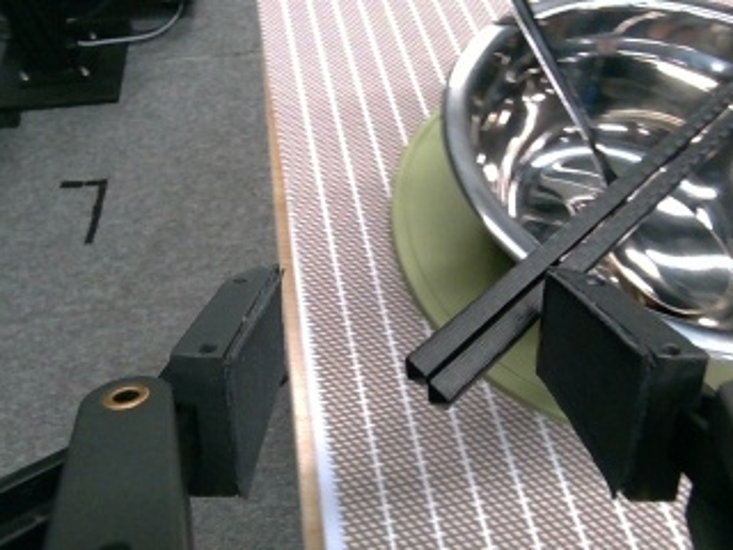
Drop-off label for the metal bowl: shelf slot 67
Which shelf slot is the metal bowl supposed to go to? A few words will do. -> Shelf slot 67
Pick the nearer of the surface at 193,58 and the surface at 335,324. -> the surface at 335,324
Are the camera and the surface at 136,315 more than 60cm apart? Return a boolean. -> true
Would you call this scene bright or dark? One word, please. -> Bright
How far does the camera sit from the bowl seen at 686,250? -> 16.1cm
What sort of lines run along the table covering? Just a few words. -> Parallel white stripes
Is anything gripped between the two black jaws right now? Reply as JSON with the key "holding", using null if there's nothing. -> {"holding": null}
